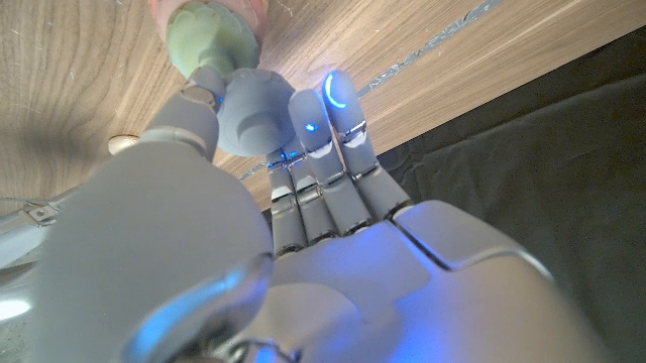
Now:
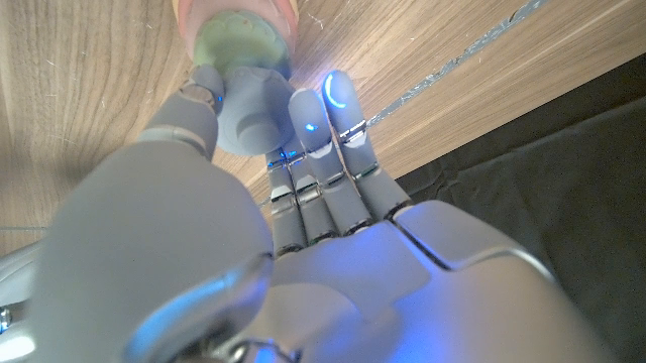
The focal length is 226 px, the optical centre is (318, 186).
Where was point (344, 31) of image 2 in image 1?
[313, 20]
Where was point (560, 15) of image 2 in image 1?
[507, 18]
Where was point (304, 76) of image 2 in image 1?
[276, 59]
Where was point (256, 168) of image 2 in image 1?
hidden
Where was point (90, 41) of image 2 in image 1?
[57, 13]
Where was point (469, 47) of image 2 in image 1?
[429, 42]
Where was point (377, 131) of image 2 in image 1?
hidden
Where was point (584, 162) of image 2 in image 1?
[524, 151]
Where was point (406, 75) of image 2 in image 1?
[373, 63]
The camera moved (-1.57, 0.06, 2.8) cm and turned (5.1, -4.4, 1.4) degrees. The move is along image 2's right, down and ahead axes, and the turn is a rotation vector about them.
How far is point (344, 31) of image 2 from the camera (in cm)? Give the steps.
Match in image 1: (313, 20)
Lens distortion: small, but non-square pixels can throw off triangulation
Depth by eye ≈ 21.8 cm
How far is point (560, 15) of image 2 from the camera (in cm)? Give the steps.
Match in image 1: (507, 18)
Lens distortion: small, but non-square pixels can throw off triangulation
Depth by eye ≈ 25.1 cm
